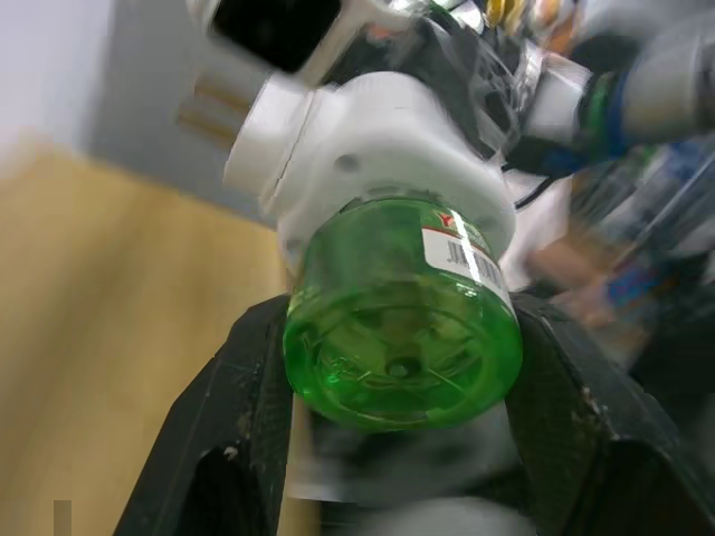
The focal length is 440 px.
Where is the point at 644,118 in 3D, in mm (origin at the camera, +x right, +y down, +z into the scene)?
(167, -85, 247)

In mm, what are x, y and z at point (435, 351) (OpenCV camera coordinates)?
(14, 15, 77)

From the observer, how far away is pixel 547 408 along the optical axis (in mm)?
69

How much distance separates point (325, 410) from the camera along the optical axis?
0.08 meters

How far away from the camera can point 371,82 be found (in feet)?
0.38

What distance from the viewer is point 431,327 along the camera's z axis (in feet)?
0.24

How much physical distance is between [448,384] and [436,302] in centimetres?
1.9

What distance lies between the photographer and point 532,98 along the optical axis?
0.27 metres

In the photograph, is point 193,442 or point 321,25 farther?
point 321,25

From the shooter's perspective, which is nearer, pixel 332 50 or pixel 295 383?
pixel 295 383

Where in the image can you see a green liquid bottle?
(402, 336)

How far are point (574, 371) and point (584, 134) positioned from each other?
9.89 inches

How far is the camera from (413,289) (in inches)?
2.78

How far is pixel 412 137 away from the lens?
0.325ft

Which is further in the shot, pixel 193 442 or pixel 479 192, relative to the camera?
pixel 479 192

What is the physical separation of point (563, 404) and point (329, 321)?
0.04m

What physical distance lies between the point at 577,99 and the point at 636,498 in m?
0.27

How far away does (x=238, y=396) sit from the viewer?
0.210ft
